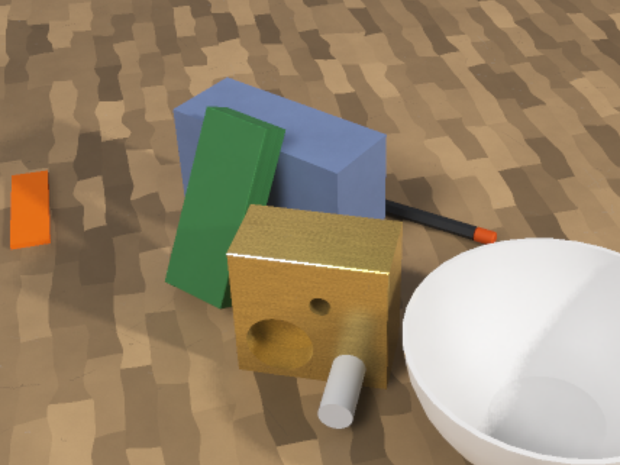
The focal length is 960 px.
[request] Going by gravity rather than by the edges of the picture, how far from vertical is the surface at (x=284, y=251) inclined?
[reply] 90°.
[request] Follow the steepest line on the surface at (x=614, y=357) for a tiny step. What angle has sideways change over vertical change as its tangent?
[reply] 44°.
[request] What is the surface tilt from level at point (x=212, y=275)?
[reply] 62°.
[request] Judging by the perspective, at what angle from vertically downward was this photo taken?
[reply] 52°.
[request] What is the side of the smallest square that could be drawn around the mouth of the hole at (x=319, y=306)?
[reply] 13 mm.
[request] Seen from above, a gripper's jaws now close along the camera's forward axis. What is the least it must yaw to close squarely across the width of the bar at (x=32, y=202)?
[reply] 77°.
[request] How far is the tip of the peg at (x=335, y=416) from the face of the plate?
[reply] 39 mm.
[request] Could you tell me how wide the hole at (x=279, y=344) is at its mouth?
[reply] 41 mm.
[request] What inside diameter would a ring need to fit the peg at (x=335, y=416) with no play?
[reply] 20 mm.
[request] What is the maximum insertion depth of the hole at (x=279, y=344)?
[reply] 17 mm.
